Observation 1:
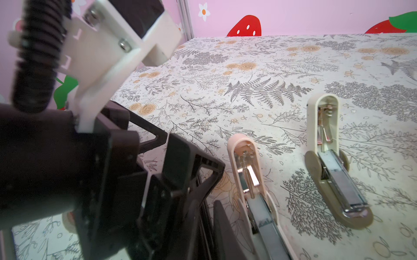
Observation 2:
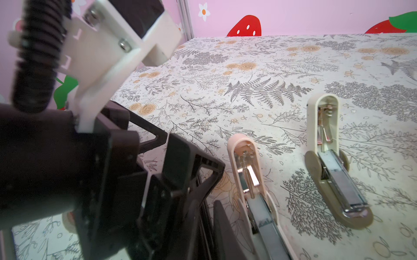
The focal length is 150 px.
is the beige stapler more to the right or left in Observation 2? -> right
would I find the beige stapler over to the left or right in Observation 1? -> right
